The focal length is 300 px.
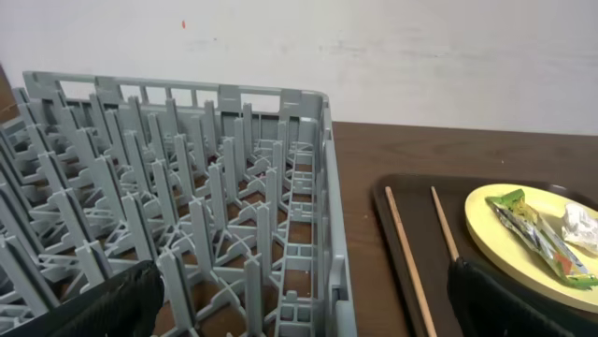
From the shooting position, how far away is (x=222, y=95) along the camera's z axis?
1.495ft

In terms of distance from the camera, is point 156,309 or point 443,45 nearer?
point 156,309

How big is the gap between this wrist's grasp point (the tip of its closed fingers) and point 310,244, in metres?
0.24

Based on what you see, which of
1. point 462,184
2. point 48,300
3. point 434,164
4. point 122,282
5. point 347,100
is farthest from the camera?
point 347,100

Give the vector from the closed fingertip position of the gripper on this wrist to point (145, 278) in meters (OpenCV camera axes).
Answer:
(-0.045, -0.002, -0.007)

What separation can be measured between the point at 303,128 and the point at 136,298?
0.42 meters

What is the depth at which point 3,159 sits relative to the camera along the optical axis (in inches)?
13.73

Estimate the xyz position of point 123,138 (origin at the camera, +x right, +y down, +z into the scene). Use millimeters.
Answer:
(-248, -43, 423)

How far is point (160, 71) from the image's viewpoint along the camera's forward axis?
56.1cm

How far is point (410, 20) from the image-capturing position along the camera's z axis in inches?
20.46

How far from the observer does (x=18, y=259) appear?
20.4 centimetres

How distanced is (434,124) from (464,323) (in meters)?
0.60

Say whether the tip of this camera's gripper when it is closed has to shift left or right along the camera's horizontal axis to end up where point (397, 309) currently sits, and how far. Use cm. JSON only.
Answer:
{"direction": "right", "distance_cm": 8.7}

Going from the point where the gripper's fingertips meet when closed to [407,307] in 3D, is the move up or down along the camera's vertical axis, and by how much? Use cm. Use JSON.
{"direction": "down", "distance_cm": 8.8}

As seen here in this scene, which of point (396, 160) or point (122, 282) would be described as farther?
point (396, 160)

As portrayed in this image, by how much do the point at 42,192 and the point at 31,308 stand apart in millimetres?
186

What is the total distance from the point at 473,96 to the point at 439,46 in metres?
0.13

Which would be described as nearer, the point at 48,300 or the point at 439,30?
the point at 48,300

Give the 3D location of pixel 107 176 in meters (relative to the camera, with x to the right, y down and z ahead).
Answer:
(-0.183, 0.007, 0.286)

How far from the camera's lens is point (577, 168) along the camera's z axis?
0.51 m

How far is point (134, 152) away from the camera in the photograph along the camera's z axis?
35.4 cm

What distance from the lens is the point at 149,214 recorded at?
339mm

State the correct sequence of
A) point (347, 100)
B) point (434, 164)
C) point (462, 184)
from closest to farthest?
point (462, 184)
point (434, 164)
point (347, 100)

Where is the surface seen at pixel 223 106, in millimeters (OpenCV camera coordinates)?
(-116, -95, 459)

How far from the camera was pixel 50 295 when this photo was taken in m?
0.23

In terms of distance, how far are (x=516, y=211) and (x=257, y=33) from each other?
474mm

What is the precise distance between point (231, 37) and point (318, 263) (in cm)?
43.4
